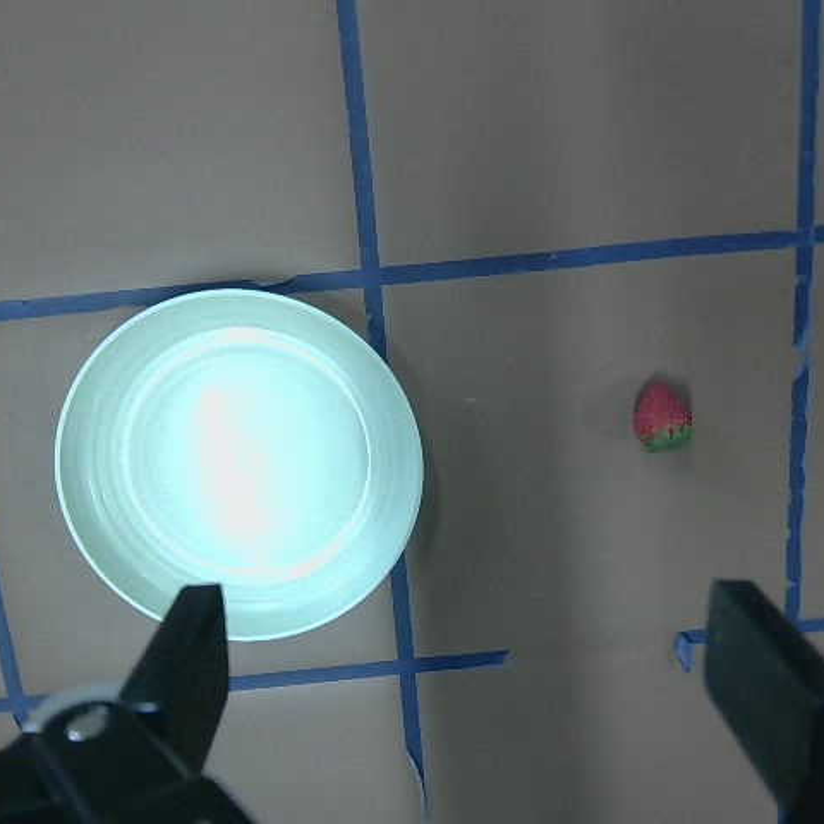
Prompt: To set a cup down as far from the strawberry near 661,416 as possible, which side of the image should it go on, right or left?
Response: left

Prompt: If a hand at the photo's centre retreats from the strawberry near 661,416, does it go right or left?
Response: left

